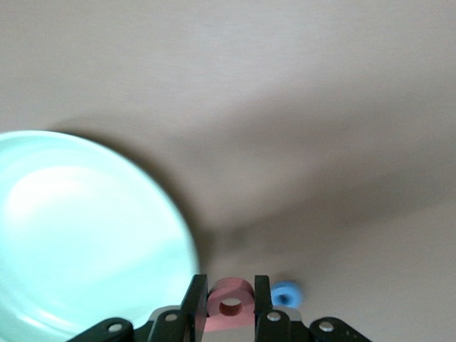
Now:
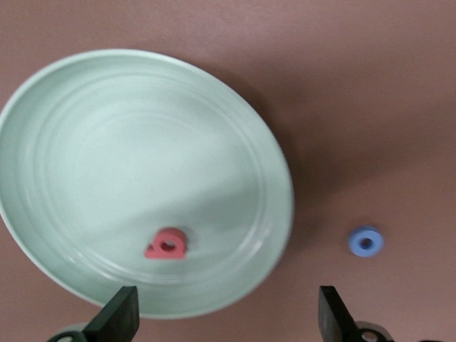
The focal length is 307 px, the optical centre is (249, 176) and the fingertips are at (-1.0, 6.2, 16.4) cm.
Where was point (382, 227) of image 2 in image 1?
[300, 281]
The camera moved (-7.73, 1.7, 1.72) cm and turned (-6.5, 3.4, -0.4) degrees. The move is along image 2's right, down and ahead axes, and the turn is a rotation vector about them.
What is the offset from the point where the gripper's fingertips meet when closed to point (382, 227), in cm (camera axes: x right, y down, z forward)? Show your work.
Same point in image 1: (300, 281)
Lens distortion: small
Corrected for the turn = (300, 281) rotated by (6.5, -3.4, 0.4) degrees = (280, 243)
Disparity in x = 280 − 382 = -102 px
Pixels from centre = 280 − 249 = 31 px
Depth = (focal length × move right − pixels from centre × move ahead) ÷ disparity = (307 × (-7.73) − 31 × 1.72) ÷ (-102) = (-2373.11 − 53.32) ÷ (-102) = -2426.43 ÷ (-102) = 23.8 cm
Right of the camera = (x − centre x) × depth ÷ focal length = (382 − 249) × 23.8 ÷ 307 = 10.3 cm
Down from the camera = (y − centre y) × depth ÷ focal length = (227 − 176) × 23.8 ÷ 307 = 4.0 cm
Offset = (right, down, depth) − fingertips = (10.3, 4.0, 23.8) − (-1.0, 6.2, 16.4) = (11.3, -2.2, 7.4) cm
Would the fingertips close on that exact spot? no
